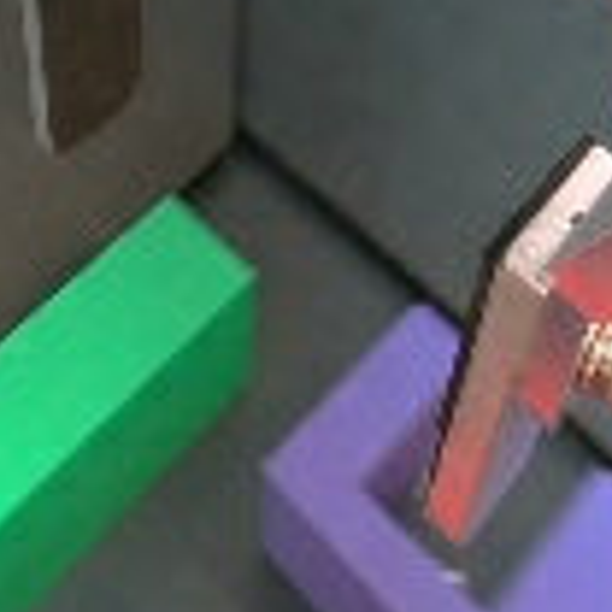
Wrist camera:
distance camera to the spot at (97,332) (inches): 10
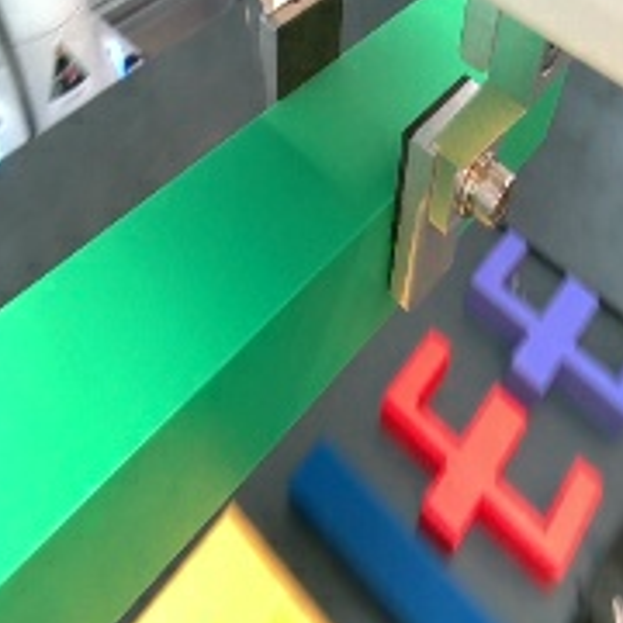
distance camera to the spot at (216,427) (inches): 5
